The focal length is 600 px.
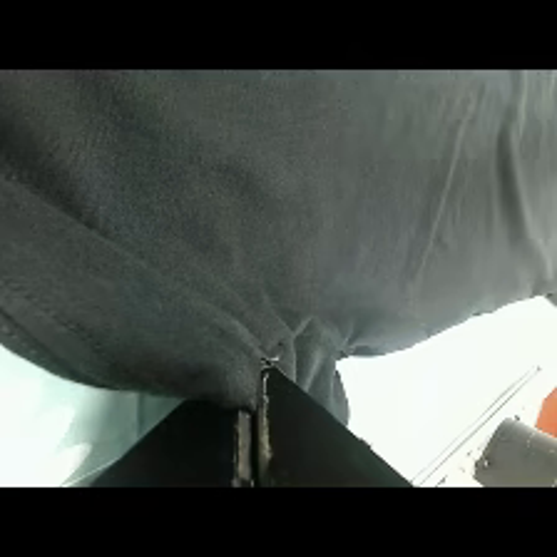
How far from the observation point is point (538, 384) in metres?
0.737

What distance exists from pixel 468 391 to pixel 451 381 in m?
0.056

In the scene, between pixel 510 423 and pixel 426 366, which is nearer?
pixel 426 366

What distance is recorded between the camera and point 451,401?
51.9cm

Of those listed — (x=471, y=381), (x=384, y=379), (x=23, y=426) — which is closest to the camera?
(x=23, y=426)

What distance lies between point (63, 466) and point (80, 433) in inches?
0.50

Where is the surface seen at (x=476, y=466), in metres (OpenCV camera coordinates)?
(0.223, 0.183, 0.613)

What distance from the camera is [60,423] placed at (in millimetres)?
205

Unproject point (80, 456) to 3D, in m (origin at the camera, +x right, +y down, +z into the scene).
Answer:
(-0.065, 0.061, 0.217)

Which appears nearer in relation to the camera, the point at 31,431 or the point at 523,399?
the point at 31,431

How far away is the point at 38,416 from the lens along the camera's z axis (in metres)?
0.197

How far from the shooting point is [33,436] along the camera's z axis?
0.198 m

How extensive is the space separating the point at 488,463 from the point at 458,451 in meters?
0.067

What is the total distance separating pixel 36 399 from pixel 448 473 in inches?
18.31

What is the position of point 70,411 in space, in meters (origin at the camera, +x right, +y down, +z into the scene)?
(-0.065, 0.043, 0.207)

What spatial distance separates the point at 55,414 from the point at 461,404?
0.428 metres

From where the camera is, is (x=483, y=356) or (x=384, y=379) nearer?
(x=384, y=379)

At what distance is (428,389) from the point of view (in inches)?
18.41

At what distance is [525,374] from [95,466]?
592mm

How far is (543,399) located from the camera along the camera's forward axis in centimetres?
78.3

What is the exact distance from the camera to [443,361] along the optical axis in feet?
1.550

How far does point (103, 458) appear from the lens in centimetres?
22.5

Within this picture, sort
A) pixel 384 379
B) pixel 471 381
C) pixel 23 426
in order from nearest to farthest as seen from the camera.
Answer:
1. pixel 23 426
2. pixel 384 379
3. pixel 471 381
